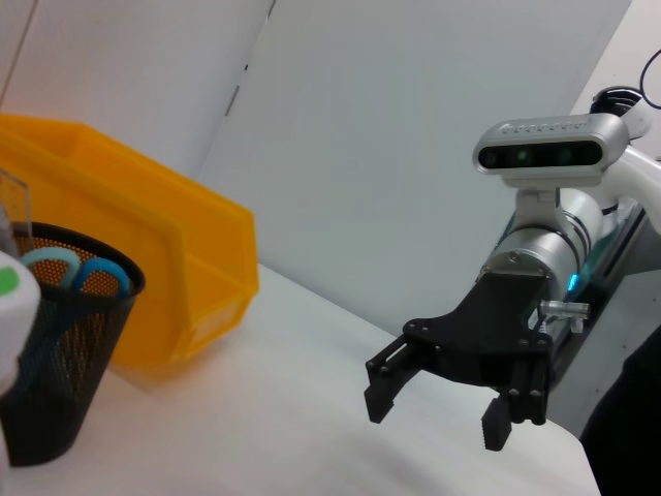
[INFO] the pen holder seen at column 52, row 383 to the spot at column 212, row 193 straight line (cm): 26.0
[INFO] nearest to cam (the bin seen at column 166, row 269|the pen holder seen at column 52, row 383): pen holder
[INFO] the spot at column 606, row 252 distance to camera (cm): 196.6
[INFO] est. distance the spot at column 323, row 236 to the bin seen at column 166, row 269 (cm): 44.7
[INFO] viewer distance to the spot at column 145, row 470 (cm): 36.9
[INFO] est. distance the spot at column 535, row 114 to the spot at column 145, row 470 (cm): 62.7
